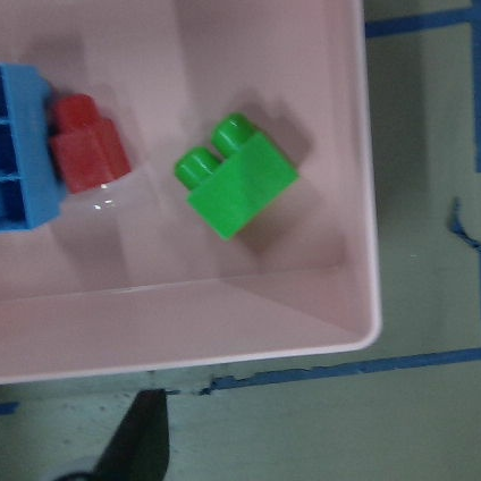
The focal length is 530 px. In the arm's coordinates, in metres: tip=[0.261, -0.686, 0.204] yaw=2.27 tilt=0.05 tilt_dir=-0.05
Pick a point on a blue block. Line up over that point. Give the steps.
Blue block: at (2, 98)
Where the gripper would land: (313, 247)
Gap right in the image ~ -0.184 m
Gap up in the image ~ 0.104 m
Image right, in the arm's axes = (cos(yaw), sin(yaw)) = (cos(2.27), sin(2.27)) = (-0.644, 0.765)
Image up, in the arm's axes = (-sin(yaw), cos(yaw)) = (-0.765, -0.644)
Move = gap right * image right + gap up * image up = -0.184 * (-0.644, 0.765) + 0.104 * (-0.765, -0.644) = (0.039, -0.208) m
Goal = tip + move = (0.261, -0.686) + (0.039, -0.208) = (0.300, -0.894) m
Distance to move = sqrt(0.039**2 + (-0.208)**2) = 0.212 m
Lined up before the move (within 0.02 m)? 0.212 >= 0.02, so no
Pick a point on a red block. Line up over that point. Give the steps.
Red block: at (87, 151)
Where the gripper would land: (313, 247)
Gap right in the image ~ -0.137 m
Gap up in the image ~ 0.071 m
Image right, in the arm's axes = (cos(yaw), sin(yaw)) = (cos(2.27), sin(2.27)) = (-0.644, 0.765)
Image up, in the arm's axes = (-sin(yaw), cos(yaw)) = (-0.765, -0.644)
Move = gap right * image right + gap up * image up = -0.137 * (-0.644, 0.765) + 0.071 * (-0.765, -0.644) = (0.034, -0.151) m
Goal = tip + move = (0.261, -0.686) + (0.034, -0.151) = (0.295, -0.837) m
Distance to move = sqrt(0.034**2 + (-0.151)**2) = 0.155 m
Lined up before the move (within 0.02 m)? 0.155 >= 0.02, so no
